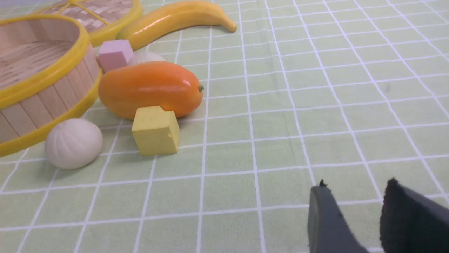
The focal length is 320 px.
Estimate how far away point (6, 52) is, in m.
0.456
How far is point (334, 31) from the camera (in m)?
0.452
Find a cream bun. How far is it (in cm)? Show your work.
Location: (74, 143)
Edge pixels: (72, 118), (75, 168)
Apparent size = sqrt((75 - 72)**2 + (168 - 118)**2) = 50 px
Physical size ~ 4.8 cm
Depth = focal length * physical size / apparent size = 320 * 4.8 / 50 = 30.7 cm
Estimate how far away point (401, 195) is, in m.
0.098
